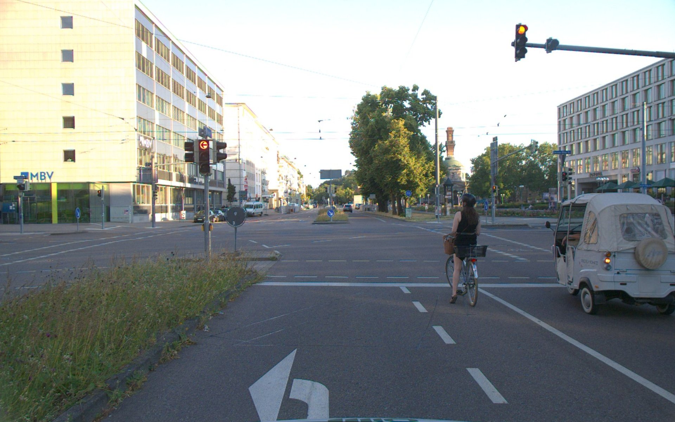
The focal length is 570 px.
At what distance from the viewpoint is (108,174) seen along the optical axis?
5939cm

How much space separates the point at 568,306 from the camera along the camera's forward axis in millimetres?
9093

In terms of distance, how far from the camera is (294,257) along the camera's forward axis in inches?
692

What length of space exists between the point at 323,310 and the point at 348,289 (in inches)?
97.0

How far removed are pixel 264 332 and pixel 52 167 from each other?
60251 millimetres

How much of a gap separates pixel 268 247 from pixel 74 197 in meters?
40.4

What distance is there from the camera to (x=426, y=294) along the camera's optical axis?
1018 cm

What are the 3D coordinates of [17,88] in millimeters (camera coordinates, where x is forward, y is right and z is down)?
(59132, -33916, -11868)

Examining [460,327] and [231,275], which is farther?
[231,275]

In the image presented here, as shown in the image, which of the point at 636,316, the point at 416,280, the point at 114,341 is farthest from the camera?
the point at 416,280

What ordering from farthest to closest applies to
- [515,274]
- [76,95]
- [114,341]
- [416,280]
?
1. [76,95]
2. [515,274]
3. [416,280]
4. [114,341]

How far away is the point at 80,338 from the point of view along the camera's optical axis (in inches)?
188

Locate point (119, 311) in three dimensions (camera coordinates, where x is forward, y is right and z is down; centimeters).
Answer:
(597, -236, 104)

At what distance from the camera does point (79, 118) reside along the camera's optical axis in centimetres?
5933

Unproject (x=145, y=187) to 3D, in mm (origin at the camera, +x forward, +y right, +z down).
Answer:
(64647, -22535, -2183)

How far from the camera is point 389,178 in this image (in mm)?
66825

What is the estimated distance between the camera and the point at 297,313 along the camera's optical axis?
325 inches

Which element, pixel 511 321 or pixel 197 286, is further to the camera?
pixel 197 286

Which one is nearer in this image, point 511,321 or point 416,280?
point 511,321

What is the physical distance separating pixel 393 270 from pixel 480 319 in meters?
6.28

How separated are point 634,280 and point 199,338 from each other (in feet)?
19.6

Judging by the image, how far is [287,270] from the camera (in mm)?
13970

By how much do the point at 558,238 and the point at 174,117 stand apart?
233 ft
